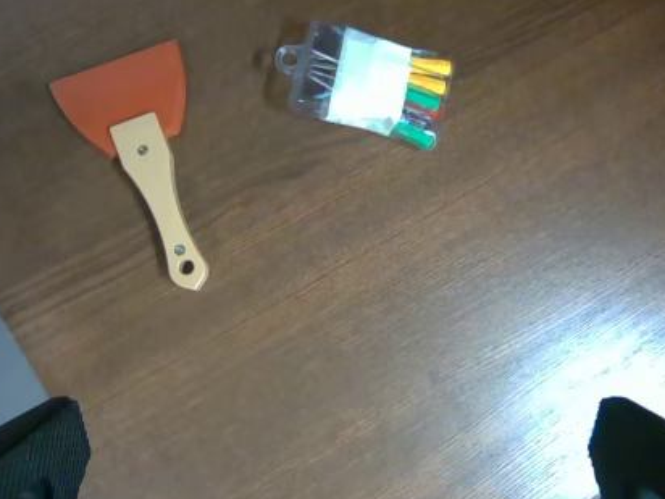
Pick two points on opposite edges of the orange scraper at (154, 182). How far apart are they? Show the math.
Real span ≈ 18.1 cm
Endpoints: (112, 62), (192, 289)
Span in the image = √((192 − 112)² + (289 − 62)²) = 241 px
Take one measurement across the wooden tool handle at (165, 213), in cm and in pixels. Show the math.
Real span ≈ 12.8 cm
Endpoints: (132, 120), (193, 289)
Span in the image = √((193 − 132)² + (289 − 120)²) = 180 px
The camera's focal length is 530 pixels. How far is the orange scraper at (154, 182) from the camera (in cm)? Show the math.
Distance = focal length × real span / span in the image = 530 × 18.1 / 241 = 39.8 cm
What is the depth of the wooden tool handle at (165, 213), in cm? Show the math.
Distance = focal length × real span / span in the image = 530 × 12.8 / 180 = 37.7 cm
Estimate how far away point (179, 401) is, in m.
0.366
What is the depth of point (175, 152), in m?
0.388
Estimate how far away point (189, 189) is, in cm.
38.5
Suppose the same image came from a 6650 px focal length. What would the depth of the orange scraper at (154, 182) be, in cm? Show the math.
Distance = focal length × real span / span in the image = 6650 × 18.1 / 241 = 499.4 cm
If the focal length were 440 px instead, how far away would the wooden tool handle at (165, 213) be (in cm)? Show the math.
Distance = focal length × real span / span in the image = 440 × 12.8 / 180 = 31.3 cm
